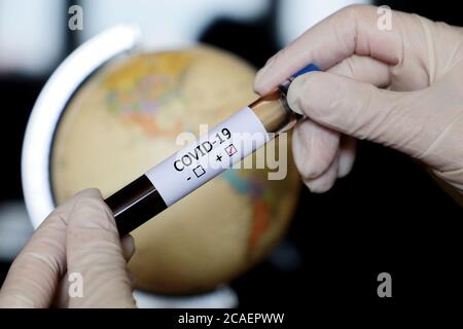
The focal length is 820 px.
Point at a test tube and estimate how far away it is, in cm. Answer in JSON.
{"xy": [202, 158], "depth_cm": 29.9}
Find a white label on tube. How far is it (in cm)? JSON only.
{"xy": [208, 155], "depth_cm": 30.0}
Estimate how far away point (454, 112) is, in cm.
31.6
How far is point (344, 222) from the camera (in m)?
0.438
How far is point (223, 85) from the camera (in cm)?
35.0
